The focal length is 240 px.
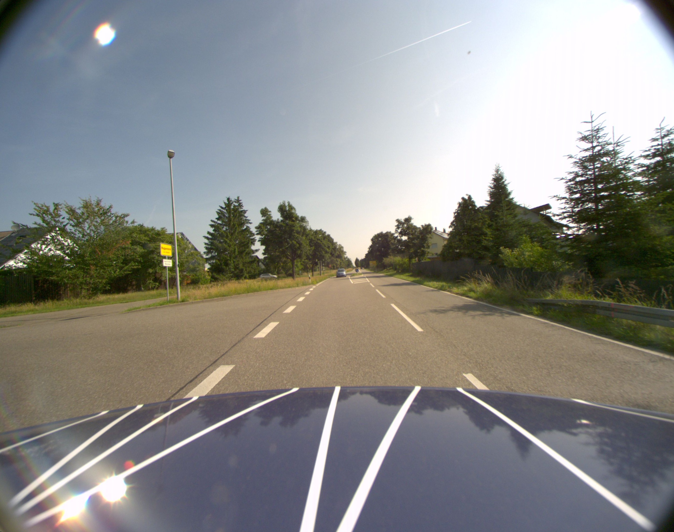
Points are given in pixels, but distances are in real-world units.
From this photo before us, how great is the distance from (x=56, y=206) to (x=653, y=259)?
1265 inches

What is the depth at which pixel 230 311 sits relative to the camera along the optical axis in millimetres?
10013

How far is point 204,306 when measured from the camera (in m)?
12.0

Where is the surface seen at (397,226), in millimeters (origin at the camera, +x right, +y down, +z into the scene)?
(9286, -6656, 37281)

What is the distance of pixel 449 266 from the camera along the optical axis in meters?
20.2

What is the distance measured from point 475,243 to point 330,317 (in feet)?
51.1

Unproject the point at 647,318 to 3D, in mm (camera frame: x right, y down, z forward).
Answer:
(5630, 907, 4312)

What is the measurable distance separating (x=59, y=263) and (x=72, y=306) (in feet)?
14.8

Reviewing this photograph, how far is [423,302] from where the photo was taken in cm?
977

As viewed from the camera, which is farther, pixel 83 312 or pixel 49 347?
pixel 83 312

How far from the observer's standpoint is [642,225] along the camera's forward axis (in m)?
7.68

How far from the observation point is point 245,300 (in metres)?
13.6

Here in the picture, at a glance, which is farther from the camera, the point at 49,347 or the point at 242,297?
the point at 242,297

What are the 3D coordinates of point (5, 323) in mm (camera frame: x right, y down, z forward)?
(-16514, 2712, 11747)

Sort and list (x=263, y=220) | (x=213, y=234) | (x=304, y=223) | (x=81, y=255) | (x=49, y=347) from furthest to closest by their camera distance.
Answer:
1. (x=213, y=234)
2. (x=263, y=220)
3. (x=304, y=223)
4. (x=81, y=255)
5. (x=49, y=347)

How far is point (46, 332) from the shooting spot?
8214mm

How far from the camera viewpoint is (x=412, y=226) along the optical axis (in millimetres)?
34977

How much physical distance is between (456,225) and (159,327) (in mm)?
21162

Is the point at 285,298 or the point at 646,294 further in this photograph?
the point at 285,298

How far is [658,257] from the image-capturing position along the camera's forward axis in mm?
7520

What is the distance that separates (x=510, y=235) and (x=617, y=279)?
7240mm

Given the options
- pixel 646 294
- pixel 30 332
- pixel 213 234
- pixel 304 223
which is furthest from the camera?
pixel 213 234

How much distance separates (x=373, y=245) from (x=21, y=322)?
5378 centimetres
